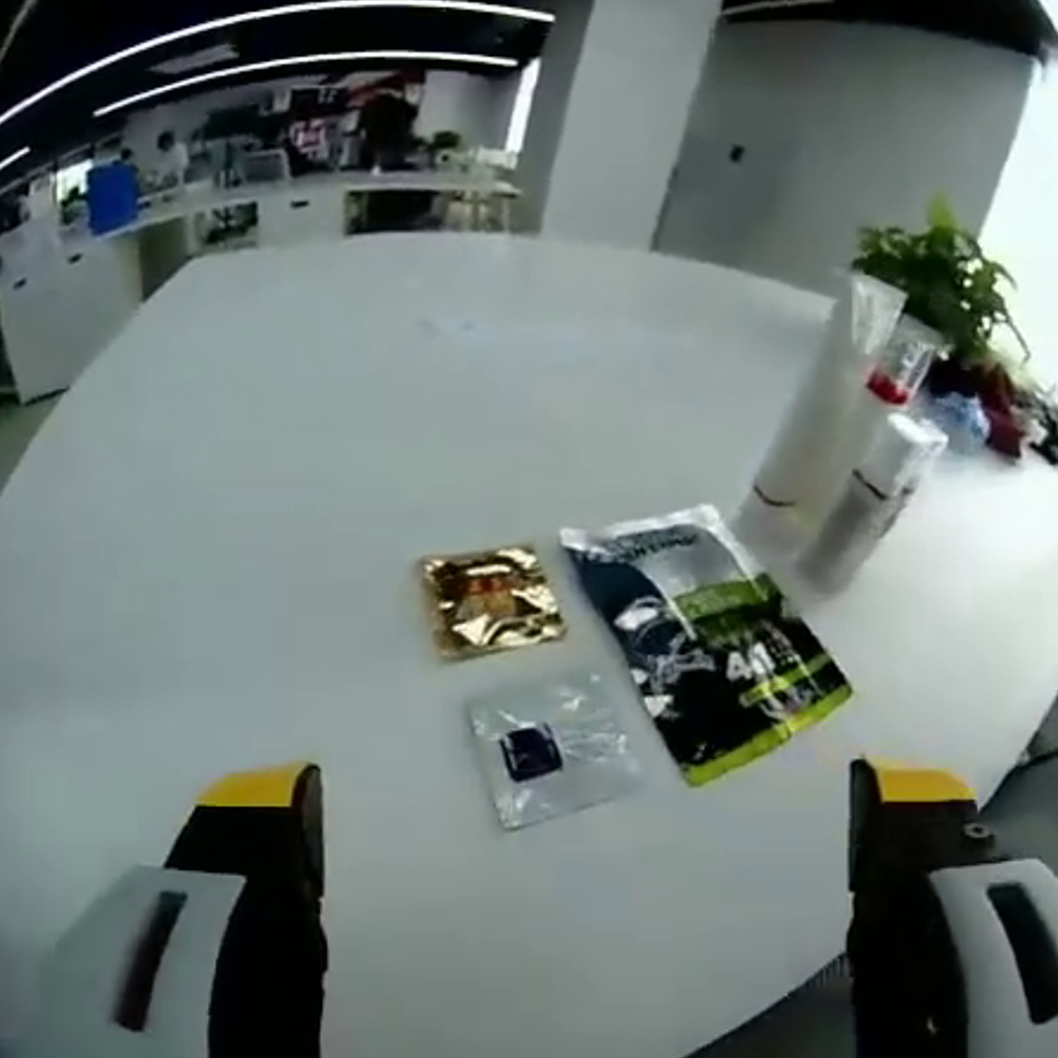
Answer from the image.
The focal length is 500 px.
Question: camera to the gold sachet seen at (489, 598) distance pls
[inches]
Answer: It's 10.0 in away.

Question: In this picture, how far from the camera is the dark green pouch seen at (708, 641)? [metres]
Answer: About 0.256 m.

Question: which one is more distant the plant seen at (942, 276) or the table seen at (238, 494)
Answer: The plant.

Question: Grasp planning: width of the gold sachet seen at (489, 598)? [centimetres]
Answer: The gold sachet seen at (489, 598): about 6.3 cm.

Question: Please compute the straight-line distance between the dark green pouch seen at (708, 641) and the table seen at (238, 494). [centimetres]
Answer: Estimated: 29.8 cm.

